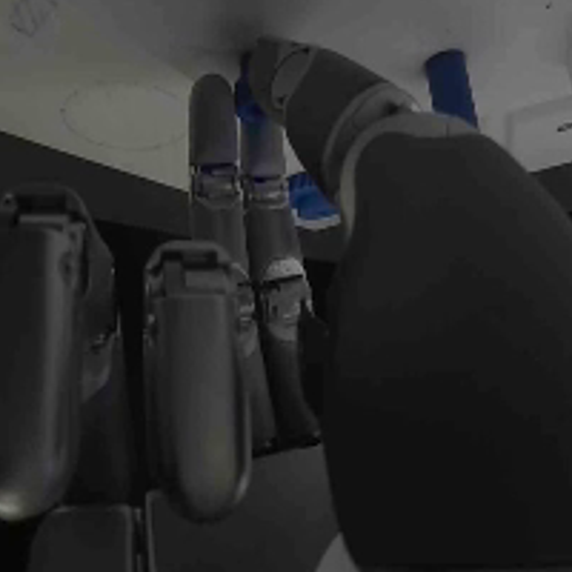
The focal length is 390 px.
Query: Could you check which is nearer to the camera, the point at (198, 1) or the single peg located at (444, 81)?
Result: the point at (198, 1)
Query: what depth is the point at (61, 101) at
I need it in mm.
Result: ~147 mm
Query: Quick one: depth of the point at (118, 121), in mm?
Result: ~170 mm
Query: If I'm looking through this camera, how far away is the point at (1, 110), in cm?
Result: ~14.4 cm
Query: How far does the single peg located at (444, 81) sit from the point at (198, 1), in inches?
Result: ~3.4 in
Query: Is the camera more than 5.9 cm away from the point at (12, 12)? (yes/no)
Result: yes
